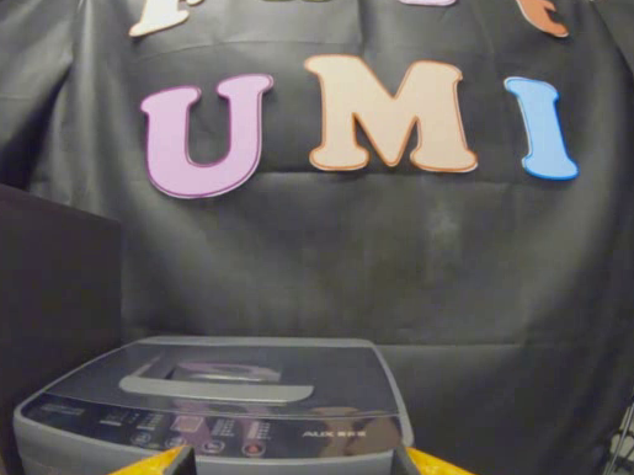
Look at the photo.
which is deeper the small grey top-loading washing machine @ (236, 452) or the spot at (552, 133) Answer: spot at (552, 133)
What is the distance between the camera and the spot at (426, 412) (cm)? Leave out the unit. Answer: 69.9
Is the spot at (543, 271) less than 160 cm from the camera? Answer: Yep.
